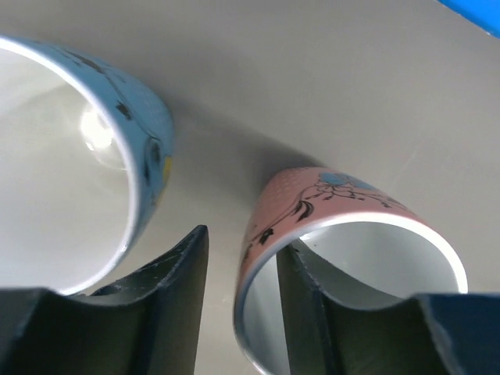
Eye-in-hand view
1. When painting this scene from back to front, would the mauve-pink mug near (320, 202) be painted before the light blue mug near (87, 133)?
No
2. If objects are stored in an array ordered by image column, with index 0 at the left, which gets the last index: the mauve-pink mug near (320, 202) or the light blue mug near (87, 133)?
The mauve-pink mug
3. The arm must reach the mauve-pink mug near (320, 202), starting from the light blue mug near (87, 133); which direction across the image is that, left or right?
Right
